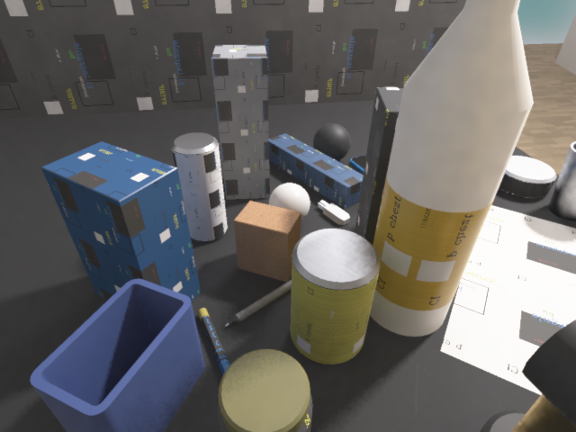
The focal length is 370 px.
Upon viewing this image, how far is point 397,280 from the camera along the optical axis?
34.1cm

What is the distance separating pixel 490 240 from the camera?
1.632 ft

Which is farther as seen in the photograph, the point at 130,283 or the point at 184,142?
the point at 184,142

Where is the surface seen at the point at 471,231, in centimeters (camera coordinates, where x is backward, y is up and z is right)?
(-30.0, -1.3, 14.8)

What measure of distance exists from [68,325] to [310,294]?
26.2 centimetres

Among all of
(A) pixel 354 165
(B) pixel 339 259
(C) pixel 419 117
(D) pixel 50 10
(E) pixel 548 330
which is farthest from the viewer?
(D) pixel 50 10

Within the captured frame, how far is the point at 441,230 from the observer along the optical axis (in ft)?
0.966

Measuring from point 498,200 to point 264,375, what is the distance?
0.500 meters

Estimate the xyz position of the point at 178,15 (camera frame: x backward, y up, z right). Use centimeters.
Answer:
(-75.5, 40.7, -22.2)

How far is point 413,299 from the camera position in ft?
1.130

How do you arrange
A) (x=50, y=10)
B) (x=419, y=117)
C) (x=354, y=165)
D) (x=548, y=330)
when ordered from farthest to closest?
(x=50, y=10)
(x=354, y=165)
(x=548, y=330)
(x=419, y=117)

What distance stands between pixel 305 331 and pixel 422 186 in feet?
0.523

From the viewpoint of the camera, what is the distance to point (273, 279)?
437 millimetres

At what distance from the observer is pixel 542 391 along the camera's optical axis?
0.211 meters

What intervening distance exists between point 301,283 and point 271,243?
0.362ft

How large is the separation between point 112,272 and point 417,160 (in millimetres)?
295

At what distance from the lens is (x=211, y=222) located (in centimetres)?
46.9

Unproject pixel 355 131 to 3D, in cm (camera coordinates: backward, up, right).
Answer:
(-77.8, 17.6, 14.0)

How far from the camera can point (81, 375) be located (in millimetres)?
279

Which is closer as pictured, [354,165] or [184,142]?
[184,142]

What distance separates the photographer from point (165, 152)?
693mm

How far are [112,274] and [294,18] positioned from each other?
670 mm
